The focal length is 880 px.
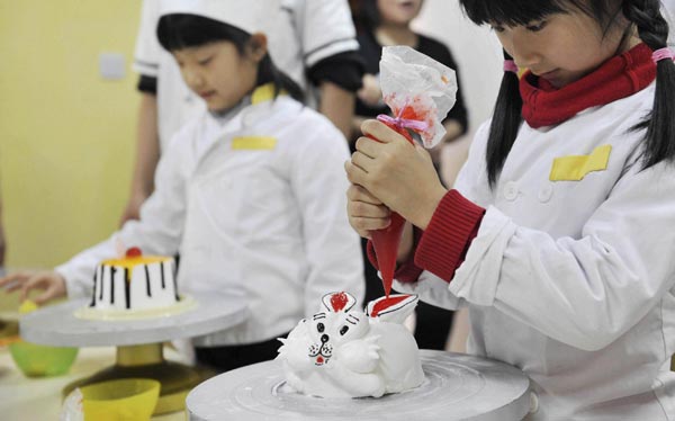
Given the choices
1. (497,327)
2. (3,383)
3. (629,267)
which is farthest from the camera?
(3,383)

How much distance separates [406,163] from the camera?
817 mm

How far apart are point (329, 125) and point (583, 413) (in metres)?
0.84

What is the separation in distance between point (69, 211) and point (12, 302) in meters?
0.75

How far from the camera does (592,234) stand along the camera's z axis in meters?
0.80

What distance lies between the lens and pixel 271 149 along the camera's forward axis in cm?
155

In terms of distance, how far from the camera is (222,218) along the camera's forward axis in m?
1.56

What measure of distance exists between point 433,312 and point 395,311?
1332 millimetres

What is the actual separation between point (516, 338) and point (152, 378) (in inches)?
23.9

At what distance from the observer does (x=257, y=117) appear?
1.59 meters

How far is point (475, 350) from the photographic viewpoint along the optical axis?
1.03m

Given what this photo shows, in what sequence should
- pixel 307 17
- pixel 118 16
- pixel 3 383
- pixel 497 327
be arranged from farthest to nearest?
pixel 118 16 > pixel 307 17 > pixel 3 383 > pixel 497 327

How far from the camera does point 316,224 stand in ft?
4.96

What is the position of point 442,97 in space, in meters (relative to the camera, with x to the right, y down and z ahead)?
(0.10, -0.11, 0.84)

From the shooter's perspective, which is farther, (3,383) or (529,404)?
(3,383)

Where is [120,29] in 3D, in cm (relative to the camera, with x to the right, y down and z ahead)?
(-75, -62, 305)

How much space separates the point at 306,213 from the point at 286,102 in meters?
0.23

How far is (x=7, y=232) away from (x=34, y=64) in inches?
24.1

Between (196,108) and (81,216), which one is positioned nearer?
(196,108)

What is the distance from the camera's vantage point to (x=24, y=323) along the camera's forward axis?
1344 millimetres

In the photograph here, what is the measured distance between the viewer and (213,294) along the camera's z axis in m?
1.53

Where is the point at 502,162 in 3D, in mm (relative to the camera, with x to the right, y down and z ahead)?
(188, -55, 1005)

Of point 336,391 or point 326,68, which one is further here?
point 326,68
